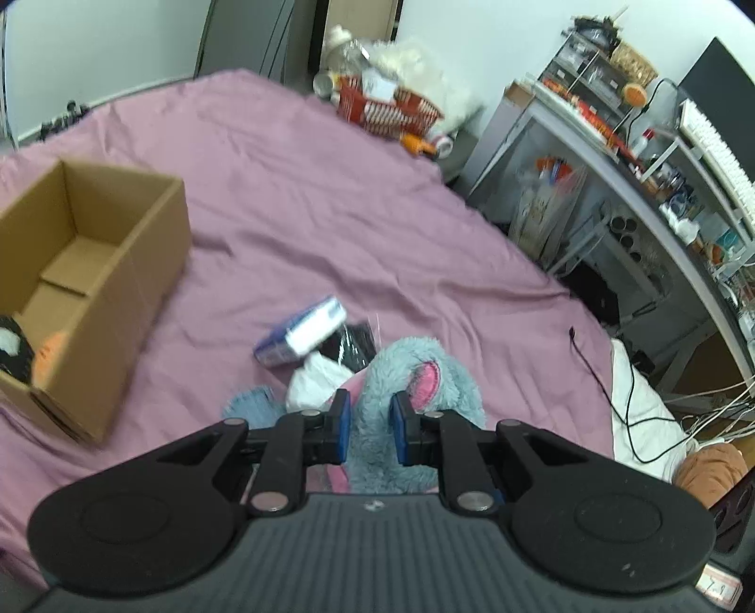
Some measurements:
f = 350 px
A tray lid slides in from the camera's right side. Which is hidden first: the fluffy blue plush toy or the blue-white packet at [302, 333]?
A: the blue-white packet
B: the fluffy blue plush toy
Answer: B
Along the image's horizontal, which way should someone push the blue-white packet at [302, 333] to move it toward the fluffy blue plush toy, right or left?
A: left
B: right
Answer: B
